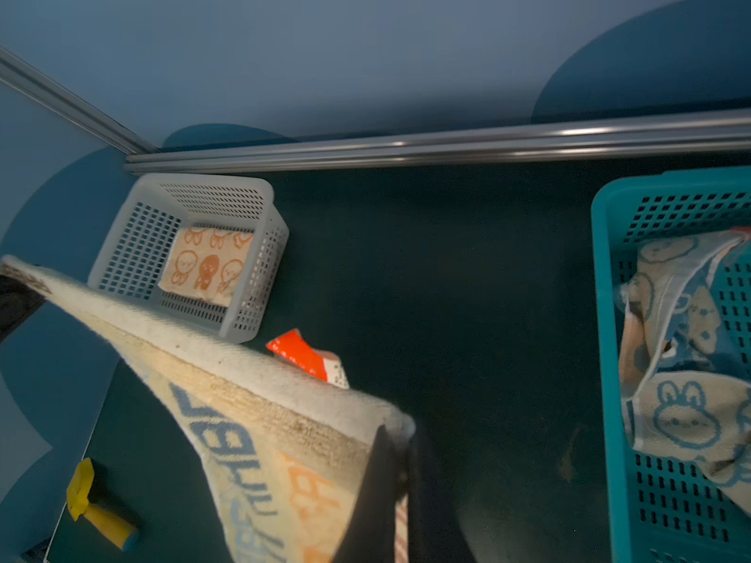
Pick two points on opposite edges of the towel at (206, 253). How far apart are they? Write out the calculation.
Actual size ≈ 12.4 cm
Edge pixels: (195, 298), (213, 228)
Size in pixels = √((213 − 195)² + (298 − 228)²) = 72 px
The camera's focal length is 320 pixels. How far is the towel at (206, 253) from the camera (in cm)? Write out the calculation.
Distance from the camera = focal length × actual size ÷ size in pixels = 320 × 12.4 ÷ 72 = 55.1 cm
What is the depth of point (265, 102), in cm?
48.8
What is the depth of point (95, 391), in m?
0.63
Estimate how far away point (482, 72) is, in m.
0.36
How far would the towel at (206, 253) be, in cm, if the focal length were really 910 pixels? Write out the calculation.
Distance from the camera = focal length × actual size ÷ size in pixels = 910 × 12.4 ÷ 72 = 156.7 cm
